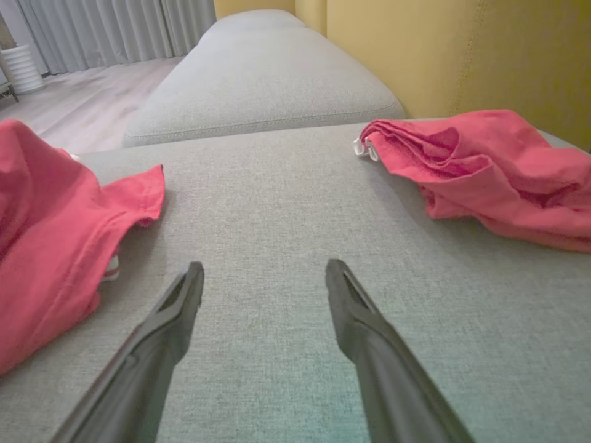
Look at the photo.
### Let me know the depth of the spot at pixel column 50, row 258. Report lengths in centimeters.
15 centimeters

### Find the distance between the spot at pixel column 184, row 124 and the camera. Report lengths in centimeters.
54 centimeters

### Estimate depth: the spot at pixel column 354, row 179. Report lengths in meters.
0.27 meters

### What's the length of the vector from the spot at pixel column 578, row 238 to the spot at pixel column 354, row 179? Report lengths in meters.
0.15 meters

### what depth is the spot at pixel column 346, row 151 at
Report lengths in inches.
13 inches

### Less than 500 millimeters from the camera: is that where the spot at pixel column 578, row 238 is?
yes

